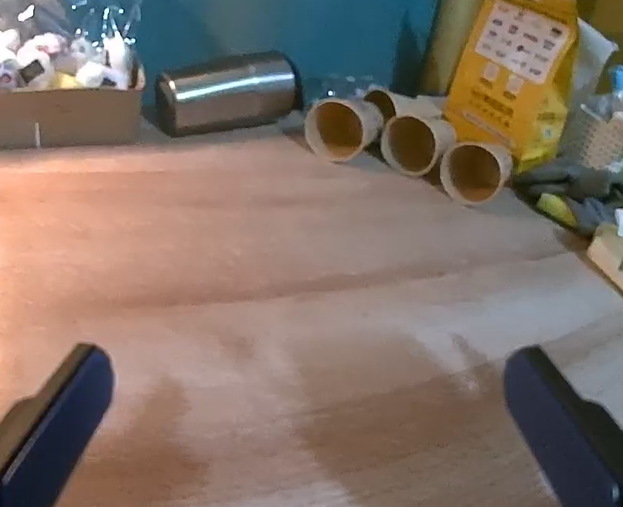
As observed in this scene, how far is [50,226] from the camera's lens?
0.336 metres

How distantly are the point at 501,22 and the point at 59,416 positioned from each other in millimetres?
630

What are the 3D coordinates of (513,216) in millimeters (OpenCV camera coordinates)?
(234, -40, 512)

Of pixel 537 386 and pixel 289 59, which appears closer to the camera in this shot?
pixel 537 386

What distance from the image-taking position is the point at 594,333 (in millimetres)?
373

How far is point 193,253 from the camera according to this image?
354 mm

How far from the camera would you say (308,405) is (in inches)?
10.70

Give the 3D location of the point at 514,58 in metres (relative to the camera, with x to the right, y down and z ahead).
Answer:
(0.257, -0.241, 0.521)

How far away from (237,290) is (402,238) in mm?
173

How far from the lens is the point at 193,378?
0.876 feet

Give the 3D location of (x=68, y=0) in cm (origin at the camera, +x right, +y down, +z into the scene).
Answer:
(-25.8, -26.3, 40.1)

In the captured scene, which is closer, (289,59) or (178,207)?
(178,207)

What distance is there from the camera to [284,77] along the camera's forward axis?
52.4cm

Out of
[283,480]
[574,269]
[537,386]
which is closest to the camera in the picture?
[537,386]

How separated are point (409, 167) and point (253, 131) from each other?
0.621 feet

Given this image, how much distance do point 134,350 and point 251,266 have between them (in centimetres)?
11.8

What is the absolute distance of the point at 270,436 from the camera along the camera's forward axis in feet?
0.819

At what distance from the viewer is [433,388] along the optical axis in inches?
11.81

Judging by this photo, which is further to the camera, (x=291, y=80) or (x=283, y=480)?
(x=291, y=80)

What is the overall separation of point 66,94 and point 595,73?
65.9cm

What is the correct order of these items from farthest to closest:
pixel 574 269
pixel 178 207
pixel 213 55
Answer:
pixel 213 55 → pixel 574 269 → pixel 178 207

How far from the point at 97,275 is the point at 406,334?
225 millimetres

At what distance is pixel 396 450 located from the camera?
0.257m
